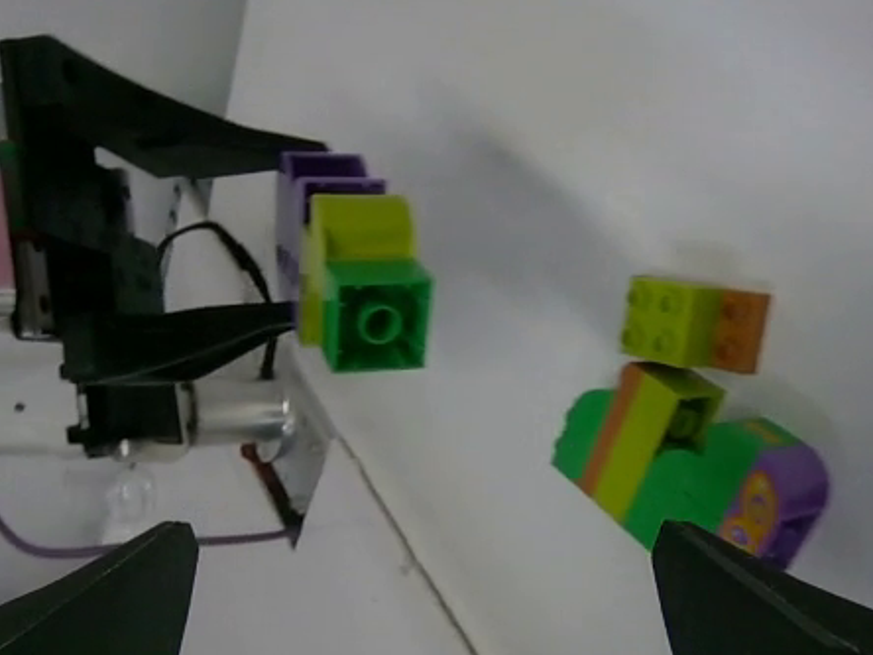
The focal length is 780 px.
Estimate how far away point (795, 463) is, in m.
0.275
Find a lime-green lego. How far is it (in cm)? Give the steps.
Location: (671, 315)
Endpoints: (626, 315), (714, 328)
Apparent size = sqrt((714 - 626)^2 + (328 - 315)^2) = 89 px
True size ≈ 3.5 cm
Depth = focal length * true size / apparent size = 780 * 3.5 / 89 = 30.7 cm
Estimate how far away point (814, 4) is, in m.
0.274
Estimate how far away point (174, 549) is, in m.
0.135
